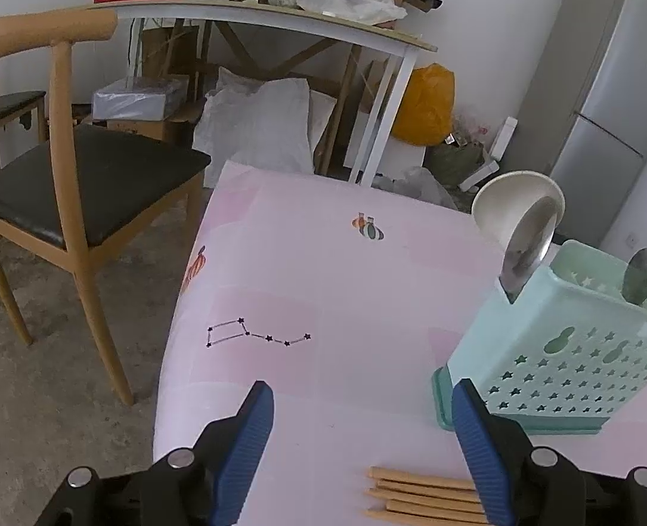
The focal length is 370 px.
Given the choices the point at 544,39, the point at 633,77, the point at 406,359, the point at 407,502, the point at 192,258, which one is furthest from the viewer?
the point at 544,39

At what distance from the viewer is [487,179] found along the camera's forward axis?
206.9 cm

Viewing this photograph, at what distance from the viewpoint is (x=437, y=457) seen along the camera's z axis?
21.6cm

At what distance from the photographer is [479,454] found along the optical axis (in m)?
0.080

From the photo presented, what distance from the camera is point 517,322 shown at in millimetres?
184

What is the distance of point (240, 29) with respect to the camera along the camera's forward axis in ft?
5.406

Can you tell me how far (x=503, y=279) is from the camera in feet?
0.677

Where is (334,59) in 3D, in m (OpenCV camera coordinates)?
(0.028, -1.037, 1.661)

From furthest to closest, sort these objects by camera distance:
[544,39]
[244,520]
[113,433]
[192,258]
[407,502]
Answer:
[544,39]
[113,433]
[192,258]
[407,502]
[244,520]

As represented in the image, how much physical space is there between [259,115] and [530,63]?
164.4 centimetres

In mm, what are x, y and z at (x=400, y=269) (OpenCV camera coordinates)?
(82, 6, 388)

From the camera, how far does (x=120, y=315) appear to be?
831 mm

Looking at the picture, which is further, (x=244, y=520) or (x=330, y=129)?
(x=330, y=129)

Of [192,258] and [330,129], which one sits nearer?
[192,258]

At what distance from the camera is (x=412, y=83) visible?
1513 mm

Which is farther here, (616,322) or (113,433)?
(113,433)

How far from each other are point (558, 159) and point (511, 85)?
64.2 centimetres

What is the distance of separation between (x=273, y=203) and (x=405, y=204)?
20.0 centimetres

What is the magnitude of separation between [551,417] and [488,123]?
2174mm

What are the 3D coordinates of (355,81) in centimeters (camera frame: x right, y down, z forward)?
(13.5, -88.8, 162.9)

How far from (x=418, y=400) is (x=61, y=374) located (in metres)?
0.797

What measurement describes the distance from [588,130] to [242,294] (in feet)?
6.178

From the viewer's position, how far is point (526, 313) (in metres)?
0.177
